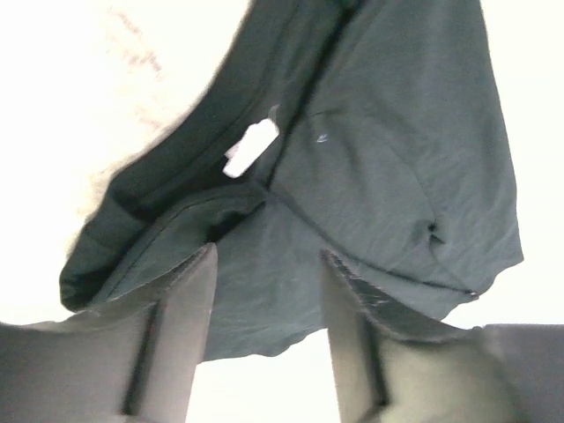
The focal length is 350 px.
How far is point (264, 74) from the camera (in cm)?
16.1
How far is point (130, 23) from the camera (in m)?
0.125
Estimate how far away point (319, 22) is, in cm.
15.7
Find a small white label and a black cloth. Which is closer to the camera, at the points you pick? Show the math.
Small white label: pixel (261, 134), depth ≈ 17.3 cm
Black cloth: pixel (386, 171), depth ≈ 25.9 cm
Depths: 17.3 < 25.9
Answer: small white label
